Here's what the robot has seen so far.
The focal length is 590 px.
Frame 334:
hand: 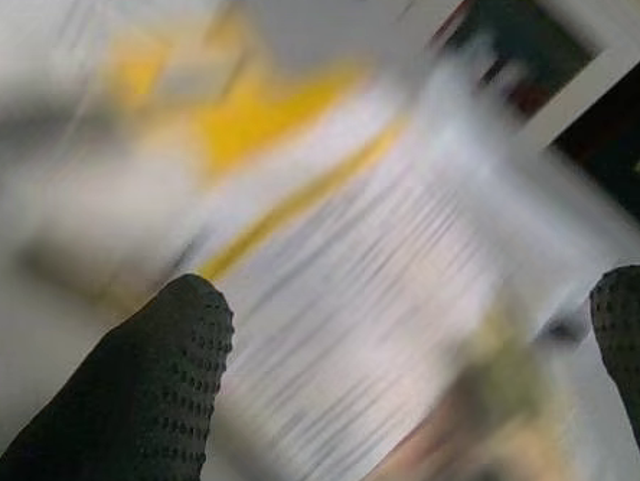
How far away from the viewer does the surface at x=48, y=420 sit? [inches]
It's about 2.6 in away.
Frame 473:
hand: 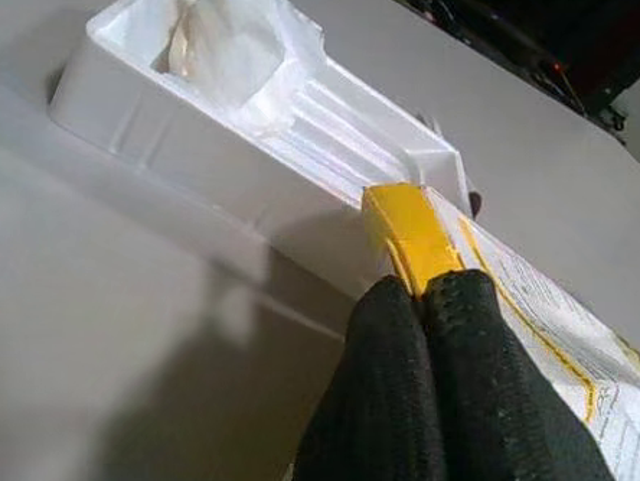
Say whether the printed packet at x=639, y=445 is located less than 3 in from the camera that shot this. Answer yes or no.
no
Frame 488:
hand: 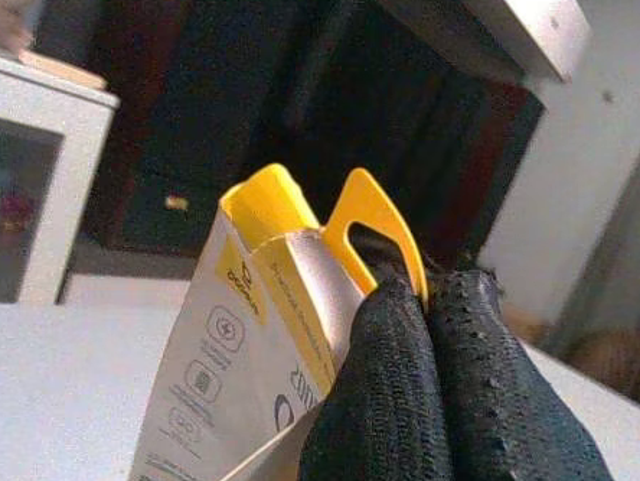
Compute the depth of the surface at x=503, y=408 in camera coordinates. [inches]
Roughly 2.4 in.
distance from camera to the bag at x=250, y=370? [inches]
I'd estimate 5.9 in.
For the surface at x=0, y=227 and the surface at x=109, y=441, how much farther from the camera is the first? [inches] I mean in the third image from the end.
3.3 in more distance.
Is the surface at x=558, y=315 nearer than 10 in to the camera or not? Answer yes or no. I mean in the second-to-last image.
yes
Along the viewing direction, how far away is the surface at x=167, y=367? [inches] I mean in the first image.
Looks like 2.9 in.
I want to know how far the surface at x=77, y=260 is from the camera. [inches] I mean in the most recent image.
Depth: 40.7 in.
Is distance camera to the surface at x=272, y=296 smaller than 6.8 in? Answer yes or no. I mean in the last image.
yes
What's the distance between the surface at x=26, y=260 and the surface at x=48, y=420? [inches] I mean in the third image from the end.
They're about 3.6 in apart.
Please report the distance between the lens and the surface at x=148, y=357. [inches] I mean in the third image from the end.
I'd say 2.9 in.
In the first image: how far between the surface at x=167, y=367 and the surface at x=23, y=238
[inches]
Looks like 3.7 in.
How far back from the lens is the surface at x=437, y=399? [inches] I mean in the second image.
I'd say 2.6 in.
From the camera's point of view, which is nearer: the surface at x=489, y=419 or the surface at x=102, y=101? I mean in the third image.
The surface at x=489, y=419, by the look of it.
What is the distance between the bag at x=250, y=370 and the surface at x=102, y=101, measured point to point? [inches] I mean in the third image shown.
Estimated: 35.2 in.
